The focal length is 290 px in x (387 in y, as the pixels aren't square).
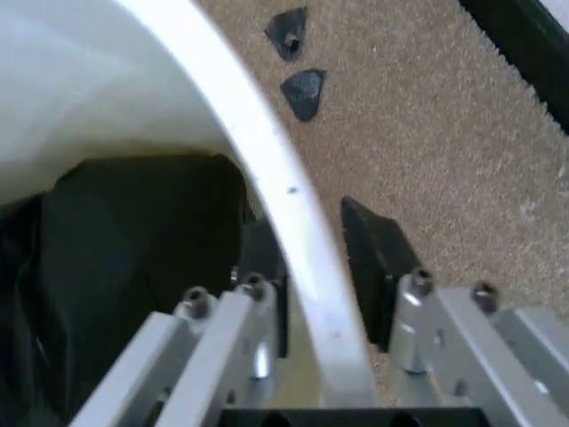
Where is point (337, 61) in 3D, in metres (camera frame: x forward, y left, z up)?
(0.318, -0.061, 0.128)

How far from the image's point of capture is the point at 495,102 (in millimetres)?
284

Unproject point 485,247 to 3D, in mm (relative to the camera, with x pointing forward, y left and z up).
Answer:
(289, -206, -23)

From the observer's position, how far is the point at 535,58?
0.256m

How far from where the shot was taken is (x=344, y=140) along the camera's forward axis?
1.045 feet

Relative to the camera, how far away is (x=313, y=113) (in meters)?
0.325

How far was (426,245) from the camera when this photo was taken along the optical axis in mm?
302

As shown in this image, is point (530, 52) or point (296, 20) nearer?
point (530, 52)

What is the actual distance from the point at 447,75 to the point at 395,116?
59 millimetres

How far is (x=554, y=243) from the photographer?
10.81 inches

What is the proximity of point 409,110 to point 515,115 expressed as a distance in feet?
0.320

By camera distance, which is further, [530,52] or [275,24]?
[275,24]

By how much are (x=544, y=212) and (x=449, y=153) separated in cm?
9.5

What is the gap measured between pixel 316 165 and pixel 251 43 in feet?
0.437

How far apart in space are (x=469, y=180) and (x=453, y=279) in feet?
0.256

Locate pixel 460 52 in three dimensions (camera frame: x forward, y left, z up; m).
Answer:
(0.290, -0.181, 0.125)

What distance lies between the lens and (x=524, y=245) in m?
0.281

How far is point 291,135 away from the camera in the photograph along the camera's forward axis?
1.085 ft

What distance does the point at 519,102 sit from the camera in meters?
0.278

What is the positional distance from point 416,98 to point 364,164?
0.238 feet
